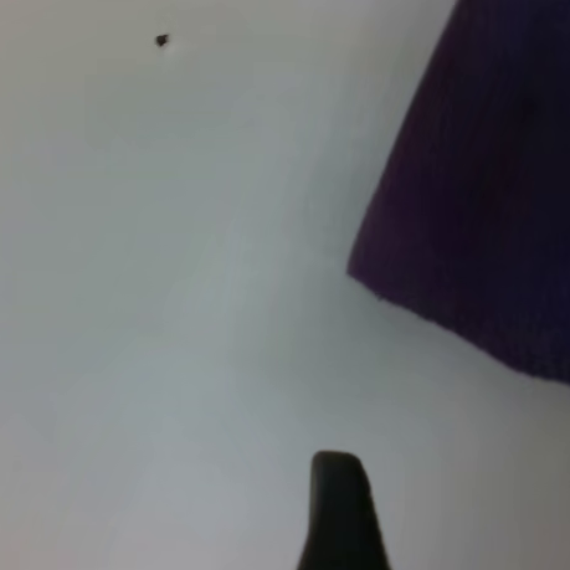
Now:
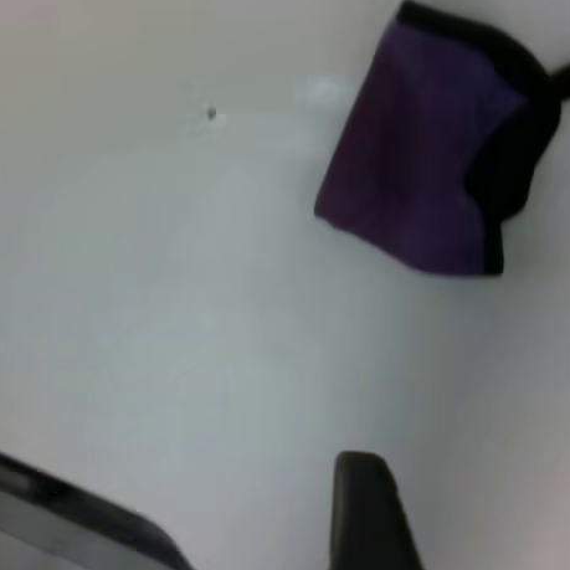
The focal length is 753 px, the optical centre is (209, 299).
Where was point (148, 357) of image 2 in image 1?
[55, 445]
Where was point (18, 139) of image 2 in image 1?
out of view
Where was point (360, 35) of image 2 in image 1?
out of view
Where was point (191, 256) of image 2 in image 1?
[122, 282]
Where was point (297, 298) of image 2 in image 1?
[291, 349]
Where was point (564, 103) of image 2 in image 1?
out of view
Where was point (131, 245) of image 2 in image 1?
[26, 266]
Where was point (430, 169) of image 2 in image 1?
[514, 122]
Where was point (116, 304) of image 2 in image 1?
[3, 361]
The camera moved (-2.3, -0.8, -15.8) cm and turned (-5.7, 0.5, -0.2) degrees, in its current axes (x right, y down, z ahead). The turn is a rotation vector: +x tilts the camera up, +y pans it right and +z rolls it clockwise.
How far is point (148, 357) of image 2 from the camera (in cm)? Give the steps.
Same point in image 1: (55, 445)
Lens distortion: small
Without the rotation = (55, 445) rotated by (5.7, -0.5, 0.2) degrees = (50, 368)
Parallax in x = 50 - 148 = -98 px
Pixels from centre = 50 - 209 = -159 px
Depth = (focal length * move right - pixels from centre * move ahead) / parallax = (753 * (-2.3) - (-159) * (-15.8)) / (-98) = (-1731.9 - 2512.2) / (-98) = -4244.1 / (-98) = 43.3 cm
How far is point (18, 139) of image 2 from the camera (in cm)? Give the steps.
Same point in image 1: out of view, so can't triangulate
Depth: about 41.6 cm
